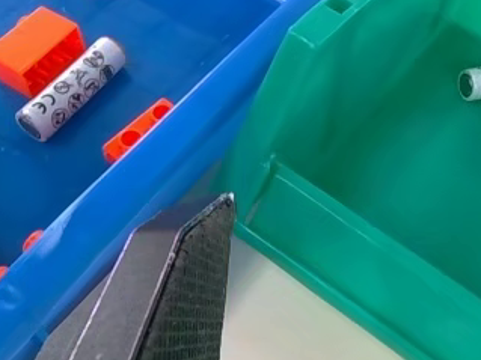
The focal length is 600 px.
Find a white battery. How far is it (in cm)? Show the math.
Pixel: (82, 80)
Edges: (27, 131), (117, 44)
Size in the image = √((117 - 27)² + (131 - 44)²) = 125 px
Actual size ≈ 5.1 cm
Depth = focal length × actual size / size in the image = 600 × 5.1 / 125 = 24.5 cm
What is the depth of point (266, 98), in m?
0.186
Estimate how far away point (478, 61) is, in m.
0.290
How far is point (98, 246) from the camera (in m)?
0.155
